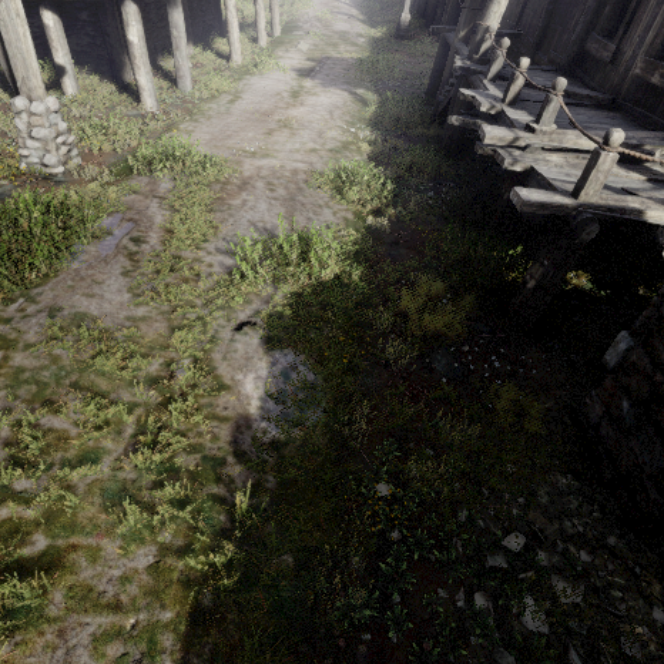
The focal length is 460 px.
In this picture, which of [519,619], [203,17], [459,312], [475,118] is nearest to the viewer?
[519,619]

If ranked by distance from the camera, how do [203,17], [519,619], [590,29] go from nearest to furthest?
1. [519,619]
2. [590,29]
3. [203,17]

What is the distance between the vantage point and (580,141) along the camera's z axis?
6.46m

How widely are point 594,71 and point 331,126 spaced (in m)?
6.13

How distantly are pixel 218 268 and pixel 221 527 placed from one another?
142 inches

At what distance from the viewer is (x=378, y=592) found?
3.64 metres

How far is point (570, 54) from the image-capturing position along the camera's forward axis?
974cm

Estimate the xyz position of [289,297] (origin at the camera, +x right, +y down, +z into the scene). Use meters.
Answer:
(-0.55, -0.48, 5.97)

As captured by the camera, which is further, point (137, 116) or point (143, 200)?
point (137, 116)

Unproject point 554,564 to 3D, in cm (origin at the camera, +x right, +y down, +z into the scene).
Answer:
(187, 193, 395)

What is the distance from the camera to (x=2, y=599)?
128 inches

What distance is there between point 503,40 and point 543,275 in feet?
18.6

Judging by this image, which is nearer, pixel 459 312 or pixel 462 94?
pixel 459 312

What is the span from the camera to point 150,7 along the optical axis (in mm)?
14435

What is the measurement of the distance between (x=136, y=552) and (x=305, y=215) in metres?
5.55

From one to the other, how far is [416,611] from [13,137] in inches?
440

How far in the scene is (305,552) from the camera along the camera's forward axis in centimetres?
385

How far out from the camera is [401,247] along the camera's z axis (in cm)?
757

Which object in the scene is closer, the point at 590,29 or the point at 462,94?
the point at 462,94

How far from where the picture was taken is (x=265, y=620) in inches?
133

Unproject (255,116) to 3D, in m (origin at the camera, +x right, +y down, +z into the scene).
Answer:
(-2.02, -5.75, 11.67)

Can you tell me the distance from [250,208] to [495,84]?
5.54 meters

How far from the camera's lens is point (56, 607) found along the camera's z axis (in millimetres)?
3282
